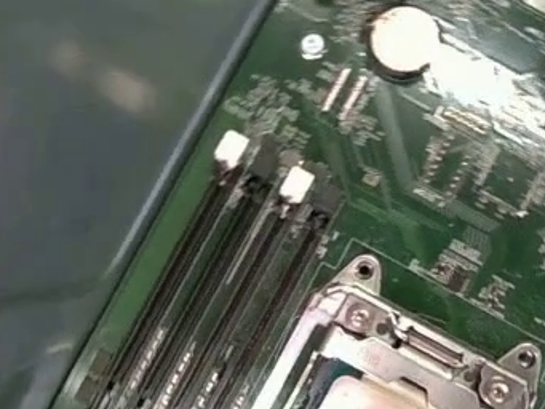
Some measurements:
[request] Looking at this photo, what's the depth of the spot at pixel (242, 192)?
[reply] I'd say 18.7 cm.
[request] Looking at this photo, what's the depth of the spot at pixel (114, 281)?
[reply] I'd say 19.3 cm.
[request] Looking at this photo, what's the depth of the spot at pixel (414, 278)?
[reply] I'd say 18.8 cm.
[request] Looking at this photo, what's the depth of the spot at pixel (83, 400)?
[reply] I'd say 19.3 cm.
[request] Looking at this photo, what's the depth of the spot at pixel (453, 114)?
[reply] I'd say 19.0 cm.
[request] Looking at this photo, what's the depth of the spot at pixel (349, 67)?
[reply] I'd say 19.3 cm.
